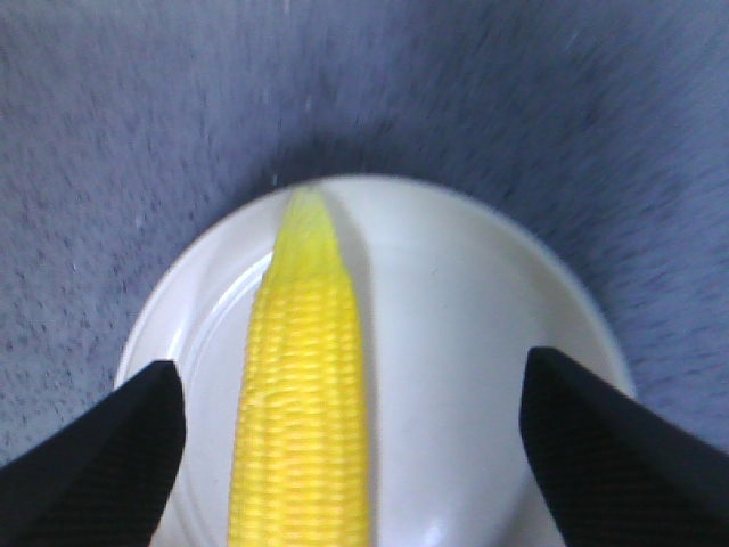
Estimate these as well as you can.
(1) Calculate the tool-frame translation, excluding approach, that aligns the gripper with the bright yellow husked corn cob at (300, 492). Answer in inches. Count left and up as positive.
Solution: [0.6, -2.6]
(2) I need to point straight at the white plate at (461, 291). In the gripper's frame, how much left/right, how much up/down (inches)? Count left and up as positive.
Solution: [-1.7, -0.8]
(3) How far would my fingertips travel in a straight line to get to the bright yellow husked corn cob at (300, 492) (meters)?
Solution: 0.080
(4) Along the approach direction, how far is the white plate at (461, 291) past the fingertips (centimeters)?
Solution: 9.1
